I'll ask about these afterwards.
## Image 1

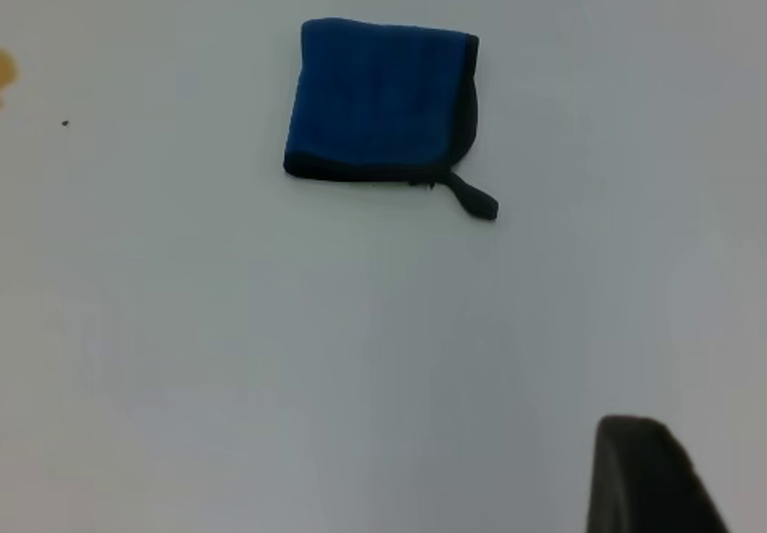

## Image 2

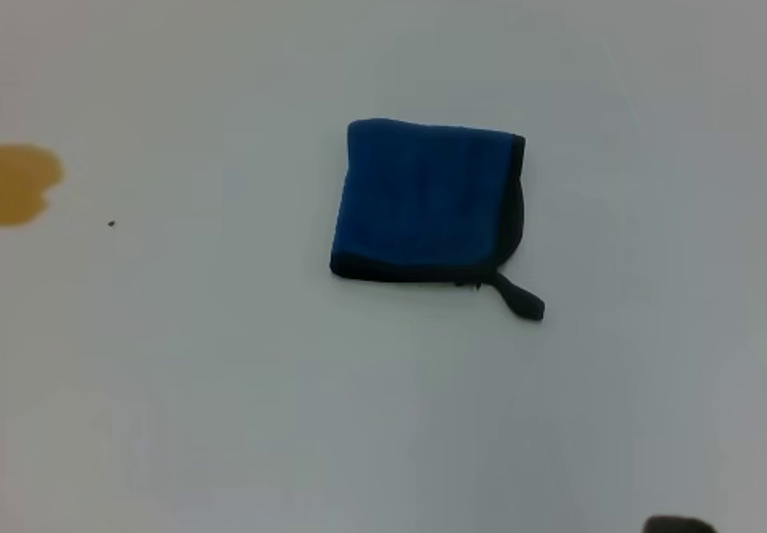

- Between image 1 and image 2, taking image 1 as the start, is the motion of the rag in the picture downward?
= yes
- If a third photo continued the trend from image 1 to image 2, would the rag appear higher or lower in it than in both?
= lower
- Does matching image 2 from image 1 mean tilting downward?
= no
